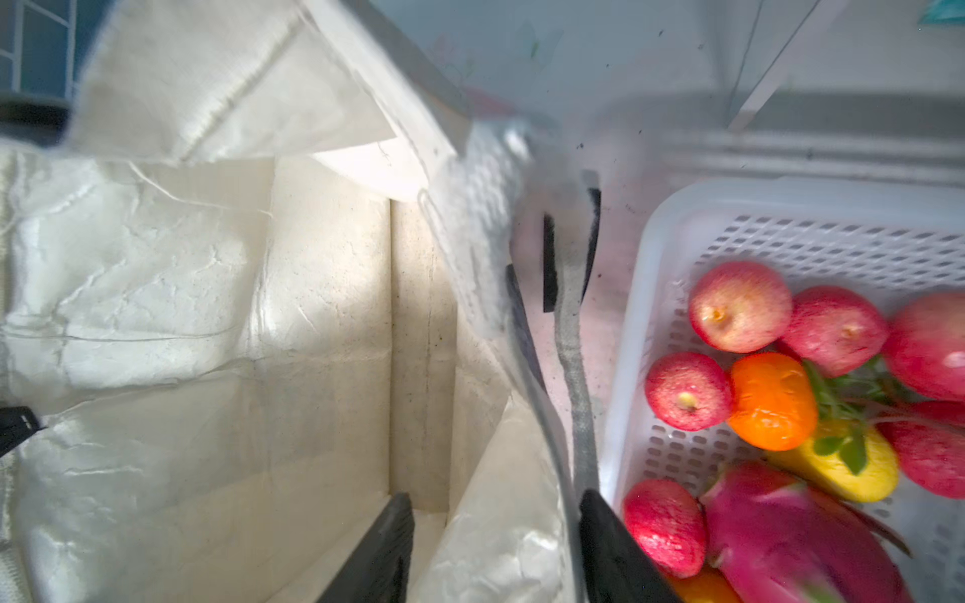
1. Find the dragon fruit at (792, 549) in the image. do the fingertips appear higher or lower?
The fingertips are higher in the image.
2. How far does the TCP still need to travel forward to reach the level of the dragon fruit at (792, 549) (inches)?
2.2 inches in the pointing direction.
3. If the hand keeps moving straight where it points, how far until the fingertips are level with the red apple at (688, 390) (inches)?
It's 5.0 inches.
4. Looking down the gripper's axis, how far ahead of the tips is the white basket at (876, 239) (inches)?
Close to 4.8 inches.
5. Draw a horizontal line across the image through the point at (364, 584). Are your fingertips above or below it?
In the image, the fingertips are above the point at (364, 584).
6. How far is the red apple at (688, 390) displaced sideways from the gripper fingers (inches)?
5.6 inches right, roughly.
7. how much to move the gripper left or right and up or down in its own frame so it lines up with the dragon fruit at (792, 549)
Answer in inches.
It's 7.0 inches right and 4.5 inches down in the gripper's frame.
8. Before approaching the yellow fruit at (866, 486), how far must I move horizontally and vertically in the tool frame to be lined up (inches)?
In the end effector's frame, pointing the fingers straight at the yellow fruit at (866, 486) calls for a shift of 9.5 inches right and 3.9 inches down.
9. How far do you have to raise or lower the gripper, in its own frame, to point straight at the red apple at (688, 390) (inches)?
The up/down offset of the red apple at (688, 390) from the tool axis, in the gripper's own frame, is 2.5 inches down.
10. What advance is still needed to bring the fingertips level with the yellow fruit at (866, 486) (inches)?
3.2 inches from the fingertips.
